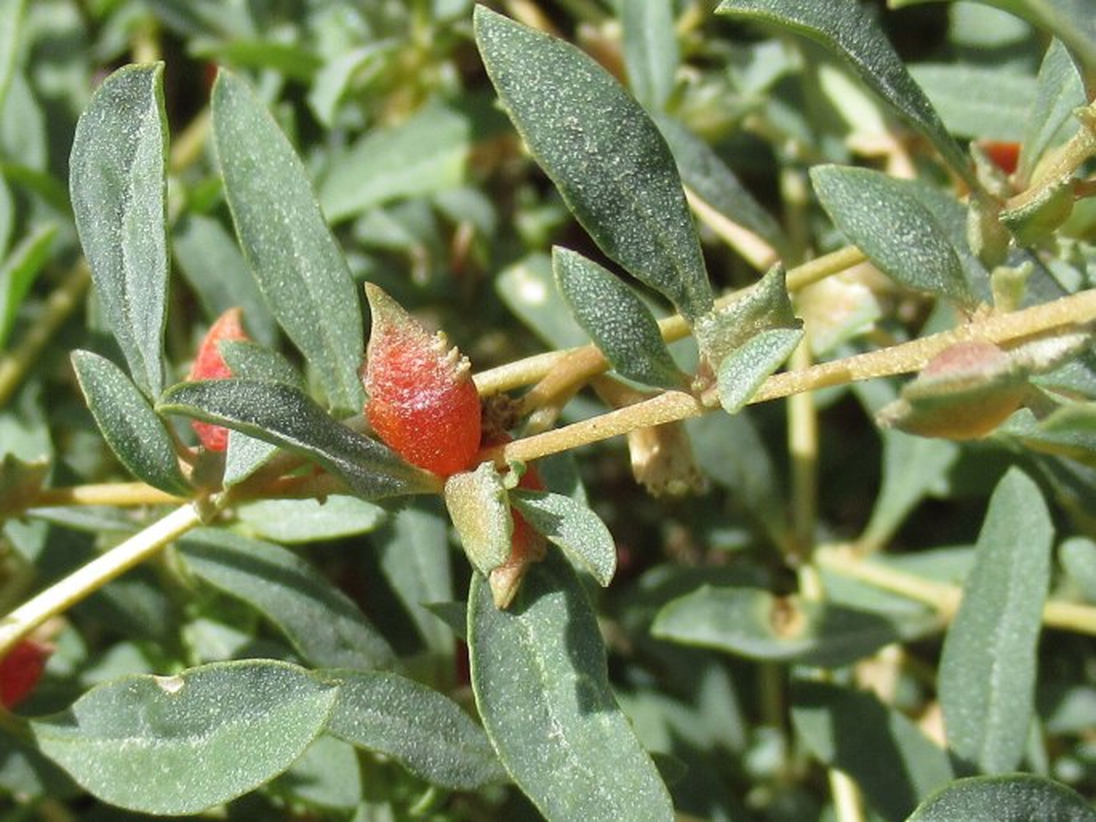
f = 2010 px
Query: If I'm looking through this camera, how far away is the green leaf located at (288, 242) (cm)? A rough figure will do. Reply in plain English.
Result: The camera sees the green leaf located at (288, 242) at a depth of 6 cm.
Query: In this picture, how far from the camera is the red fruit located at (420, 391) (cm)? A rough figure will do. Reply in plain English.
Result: The range from the camera to the red fruit located at (420, 391) is 6 cm.
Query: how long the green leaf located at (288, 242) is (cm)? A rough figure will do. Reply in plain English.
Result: The longest side of the green leaf located at (288, 242) is approximately 1 cm.
